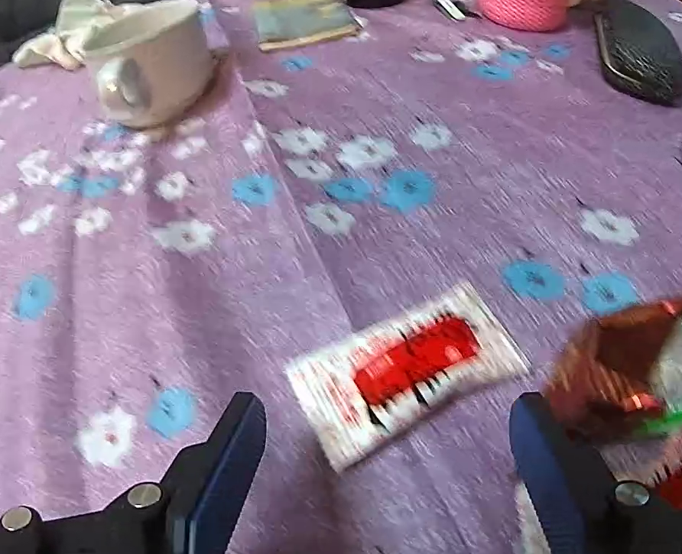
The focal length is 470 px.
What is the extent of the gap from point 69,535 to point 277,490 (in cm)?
7.4

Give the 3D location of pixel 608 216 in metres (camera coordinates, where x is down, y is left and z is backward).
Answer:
(-0.028, -0.121, -0.188)

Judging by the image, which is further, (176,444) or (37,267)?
(37,267)

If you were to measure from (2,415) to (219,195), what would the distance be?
0.476ft

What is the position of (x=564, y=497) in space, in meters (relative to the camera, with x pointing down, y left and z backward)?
(0.041, -0.040, -0.073)

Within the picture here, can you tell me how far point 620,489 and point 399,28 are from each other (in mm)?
360

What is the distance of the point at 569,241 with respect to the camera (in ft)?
0.598

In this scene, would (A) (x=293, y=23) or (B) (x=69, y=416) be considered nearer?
(B) (x=69, y=416)

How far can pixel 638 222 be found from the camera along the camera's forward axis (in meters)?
0.184

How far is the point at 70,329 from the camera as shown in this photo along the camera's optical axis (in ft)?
0.590

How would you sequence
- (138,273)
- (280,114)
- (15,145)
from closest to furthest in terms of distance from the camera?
(138,273) → (280,114) → (15,145)

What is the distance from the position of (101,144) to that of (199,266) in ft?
0.519

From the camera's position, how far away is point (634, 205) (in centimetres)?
19.1

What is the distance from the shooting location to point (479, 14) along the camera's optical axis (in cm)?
34.4

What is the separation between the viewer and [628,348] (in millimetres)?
115

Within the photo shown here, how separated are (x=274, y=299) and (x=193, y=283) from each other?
37 mm

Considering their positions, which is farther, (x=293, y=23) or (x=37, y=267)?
(x=293, y=23)

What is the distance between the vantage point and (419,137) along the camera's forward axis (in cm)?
23.2

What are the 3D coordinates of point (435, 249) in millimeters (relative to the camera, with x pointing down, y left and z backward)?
(-11, -38, -186)

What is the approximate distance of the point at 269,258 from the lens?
190 millimetres

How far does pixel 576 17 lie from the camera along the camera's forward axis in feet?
1.118

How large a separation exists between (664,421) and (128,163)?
288mm

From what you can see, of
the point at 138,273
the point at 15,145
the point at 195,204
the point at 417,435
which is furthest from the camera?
the point at 15,145
